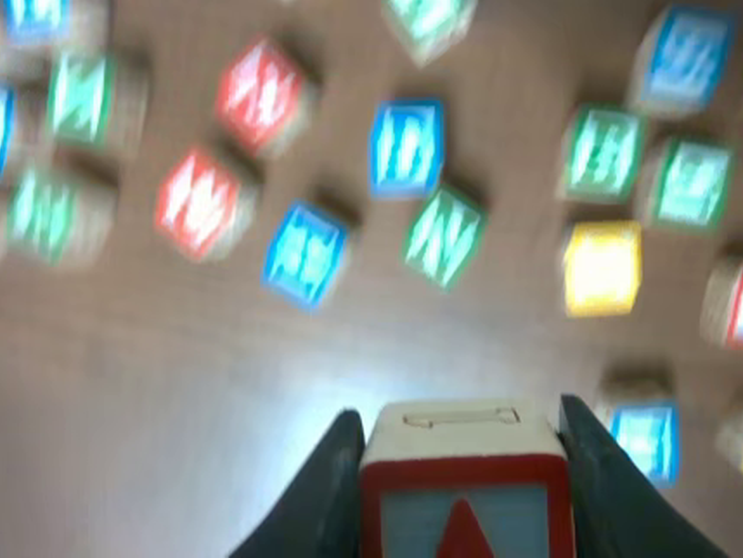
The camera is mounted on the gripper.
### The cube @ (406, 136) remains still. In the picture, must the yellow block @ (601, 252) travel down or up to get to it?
Up

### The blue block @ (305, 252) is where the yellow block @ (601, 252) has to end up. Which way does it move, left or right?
Left

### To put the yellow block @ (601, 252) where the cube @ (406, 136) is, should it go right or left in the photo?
Left

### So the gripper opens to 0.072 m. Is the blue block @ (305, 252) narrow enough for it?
Yes

